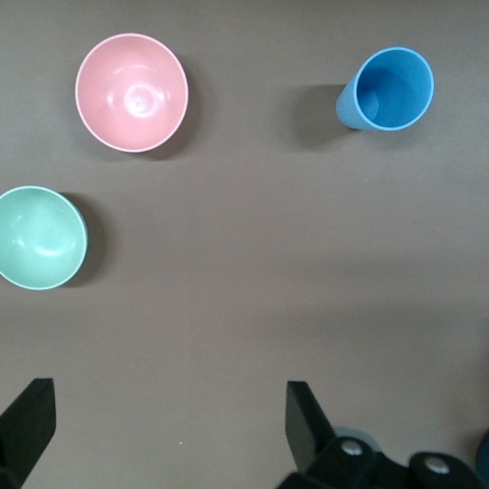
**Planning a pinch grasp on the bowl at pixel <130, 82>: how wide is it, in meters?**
0.136 m, roughly.

